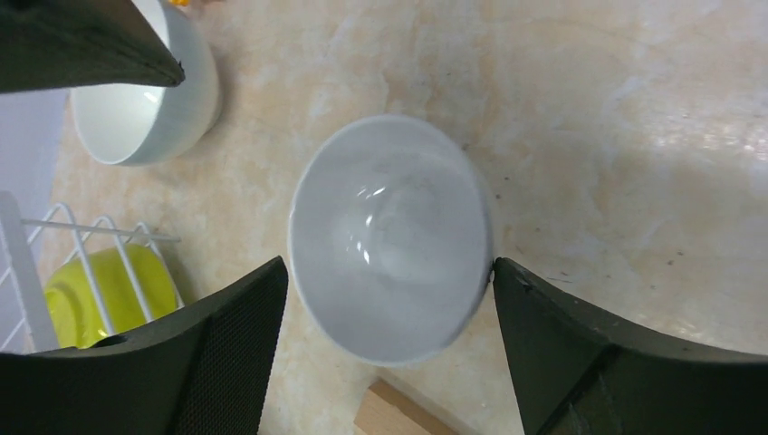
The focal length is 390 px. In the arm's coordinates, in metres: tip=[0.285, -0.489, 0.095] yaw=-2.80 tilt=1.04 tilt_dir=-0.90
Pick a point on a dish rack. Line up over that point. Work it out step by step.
Dish rack: pixel (35, 325)
Spot straight below the gripper: (436, 264)
Offset right in the image ≈ -0.184 m
Offset up in the image ≈ -0.032 m
Image right, in the arm's axes = (cos(yaw), sin(yaw)) = (cos(-2.80), sin(-2.80)) = (-0.942, -0.335)
Image up, in the arm's axes = (-sin(yaw), cos(yaw)) = (0.335, -0.942)
Move = offset right × image right + offset up × image up = -0.184 × (-0.942, -0.335) + (-0.032) × (0.335, -0.942) = (0.163, 0.092) m
Target = tip + move = (0.285, -0.489) + (0.163, 0.092) = (0.448, -0.397) m
Distance to move = √(0.163² + 0.092²) = 0.187 m
Lined up already (within 0.02 m)? 0.187 ≥ 0.02, so no
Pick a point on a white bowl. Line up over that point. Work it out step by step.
White bowl: pixel (390, 235)
Spot straight below the gripper: (436, 264)
Offset right in the image ≈ -0.026 m
Offset up in the image ≈ 0.014 m
Image right, in the arm's axes = (cos(yaw), sin(yaw)) = (cos(-2.80), sin(-2.80)) = (-0.942, -0.335)
Image up, in the arm's axes = (-sin(yaw), cos(yaw)) = (0.335, -0.942)
Move = offset right × image right + offset up × image up = -0.026 × (-0.942, -0.335) + 0.014 × (0.335, -0.942) = (0.029, -0.004) m
Target = tip + move = (0.285, -0.489) + (0.029, -0.004) = (0.314, -0.493) m
Distance to move = √(0.029² + (-0.004)²) = 0.029 m
Lined up already (within 0.02 m)? 0.029 ≥ 0.02, so no
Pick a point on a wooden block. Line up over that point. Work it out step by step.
Wooden block: pixel (390, 416)
Spot straight below the gripper: (436, 264)
Offset right in the image ≈ -0.035 m
Offset up in the image ≈ -0.084 m
Image right, in the arm's axes = (cos(yaw), sin(yaw)) = (cos(-2.80), sin(-2.80)) = (-0.942, -0.335)
Image up, in the arm's axes = (-sin(yaw), cos(yaw)) = (0.335, -0.942)
Move = offset right × image right + offset up × image up = -0.035 × (-0.942, -0.335) + (-0.084) × (0.335, -0.942) = (0.005, 0.091) m
Target = tip + move = (0.285, -0.489) + (0.005, 0.091) = (0.290, -0.398) m
Distance to move = √(0.005² + 0.091²) = 0.091 m
Lined up already (within 0.02 m)? 0.091 ≥ 0.02, so no
